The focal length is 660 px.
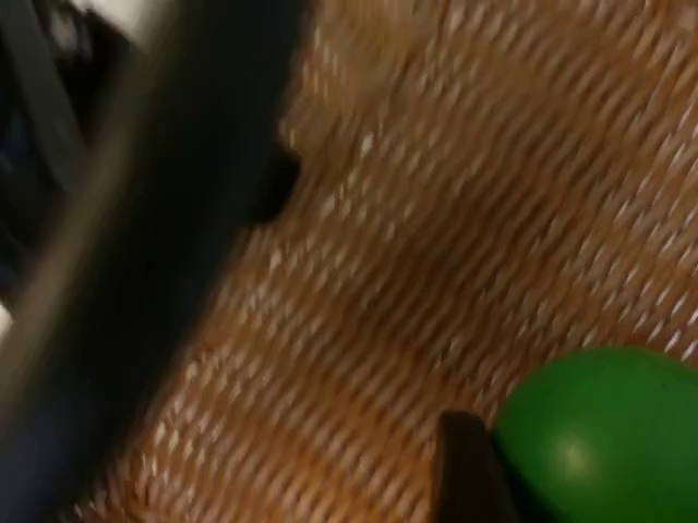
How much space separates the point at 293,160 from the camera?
21.9 centimetres

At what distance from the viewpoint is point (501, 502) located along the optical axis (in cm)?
8.8

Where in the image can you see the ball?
(600,437)

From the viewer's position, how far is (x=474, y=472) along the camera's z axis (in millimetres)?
95

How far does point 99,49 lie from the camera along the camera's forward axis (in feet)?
0.42

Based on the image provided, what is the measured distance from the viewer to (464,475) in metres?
0.09
